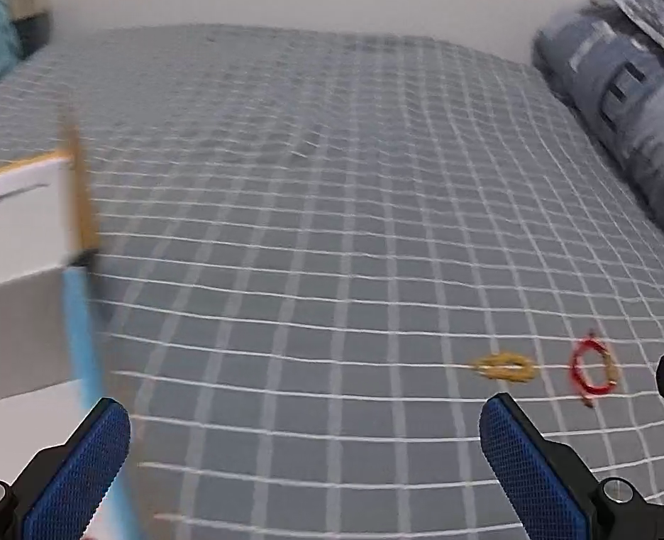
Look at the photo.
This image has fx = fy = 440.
Prompt: I'd like the distance from the camera to the surface at (480, 379). Answer in a sentence.
Response: The camera is separated from the surface at (480, 379) by 36.0 cm.

Prompt: So how far away from us is the surface at (8, 248) in this picture? Answer in a sentence.
Response: Relative to the camera, the surface at (8, 248) sits at a depth of 39.5 cm.

Prompt: Are the camera and the surface at (73, 399) separated by more than 20 cm?
Response: yep

Prompt: What's the z-distance of the surface at (411, 18) from the camera? Answer in a sentence.
Response: The camera is separated from the surface at (411, 18) by 101.3 cm.

Prompt: How far are the surface at (408, 481) and the surface at (10, 379) from each other? Answer in a sentence.
Response: Between the surface at (408, 481) and the surface at (10, 379), the distance is 32.0 cm.

Prompt: Estimate how far from the lens the surface at (10, 379) is. Answer in a sentence.
Response: The surface at (10, 379) sits 27.1 cm from the camera.

